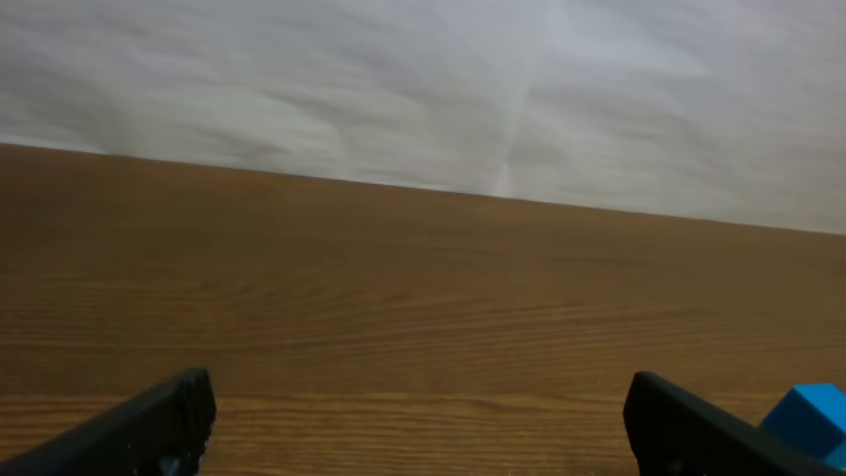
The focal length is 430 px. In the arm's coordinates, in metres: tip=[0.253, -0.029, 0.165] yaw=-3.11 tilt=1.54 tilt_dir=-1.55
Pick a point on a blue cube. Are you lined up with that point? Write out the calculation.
Blue cube: at (807, 417)
Where the gripper would land if it went straight down: below the image
Error right in the image ≈ 0.209 m
Error up in the image ≈ 0.081 m
Image right, in the arm's axes = (cos(yaw), sin(yaw)) = (cos(-3.11), sin(-3.11)) = (-1.000, -0.032)
Image up, in the arm's axes = (-sin(yaw), cos(yaw)) = (0.032, -1.000)
Move = error right × image right + error up × image up = 0.209 × (-1.000, -0.032) + 0.081 × (0.032, -1.000) = (-0.206, -0.088) m
Goal = tip + move = (0.253, -0.029) + (-0.206, -0.088) = (0.047, -0.117) m
Distance to move = √((-0.206)² + (-0.088)²) = 0.224 m
Lined up (within 0.02 m)? 0.224 ≥ 0.02, so no
